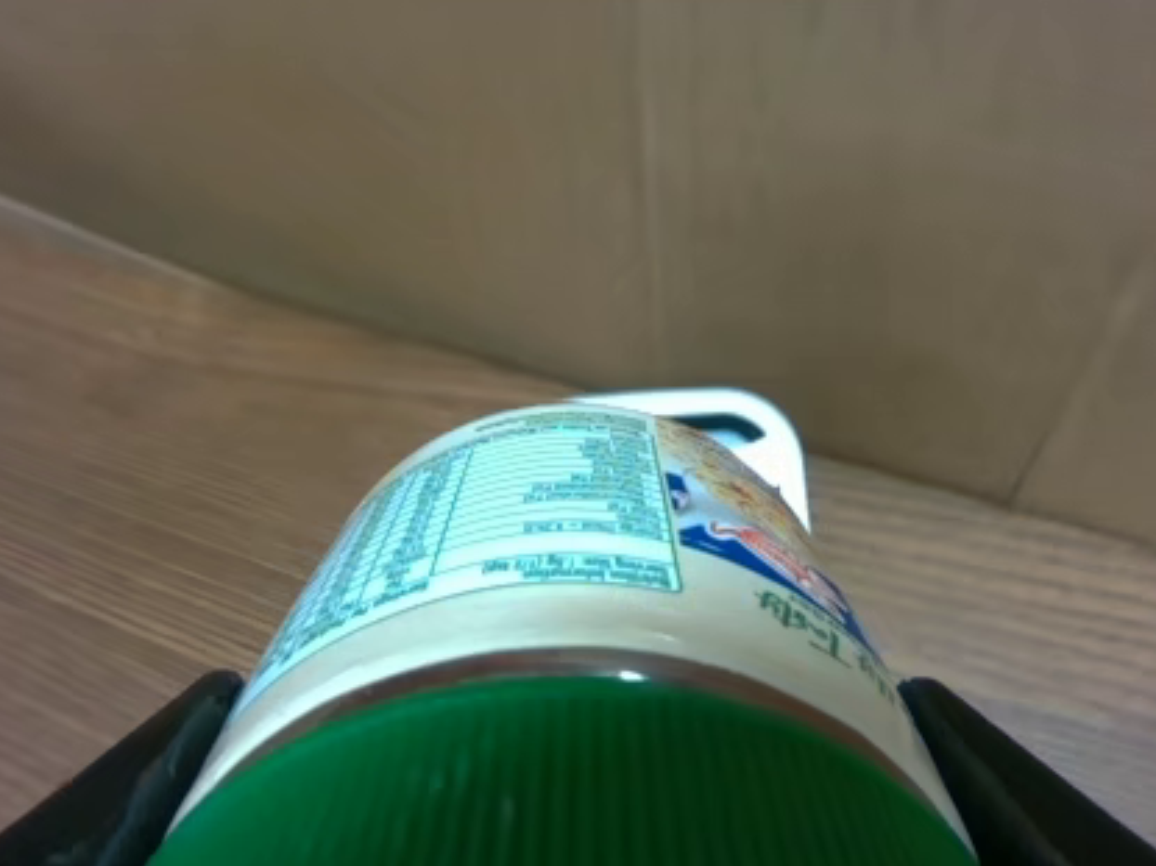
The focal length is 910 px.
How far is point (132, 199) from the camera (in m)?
0.482
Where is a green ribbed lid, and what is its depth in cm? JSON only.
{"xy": [547, 786], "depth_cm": 6.1}
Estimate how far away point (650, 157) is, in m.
0.290
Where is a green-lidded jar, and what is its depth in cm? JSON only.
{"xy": [566, 708], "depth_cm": 6.6}
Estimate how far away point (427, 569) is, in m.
0.083
